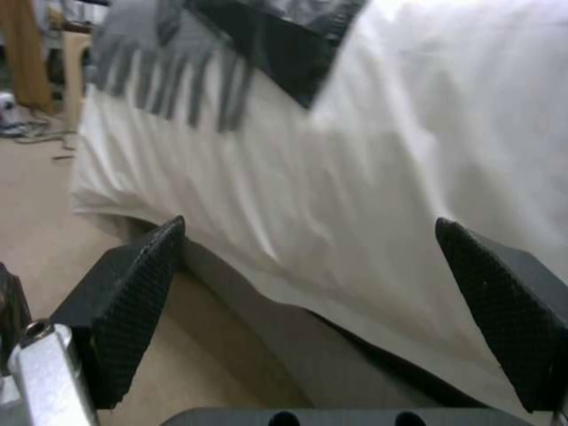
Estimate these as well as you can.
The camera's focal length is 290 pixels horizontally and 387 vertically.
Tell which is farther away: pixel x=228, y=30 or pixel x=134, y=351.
pixel x=228, y=30
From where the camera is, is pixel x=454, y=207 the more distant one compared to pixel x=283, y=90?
no
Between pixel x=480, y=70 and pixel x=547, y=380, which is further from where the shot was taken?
pixel x=480, y=70
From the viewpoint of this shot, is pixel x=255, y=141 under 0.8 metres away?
yes
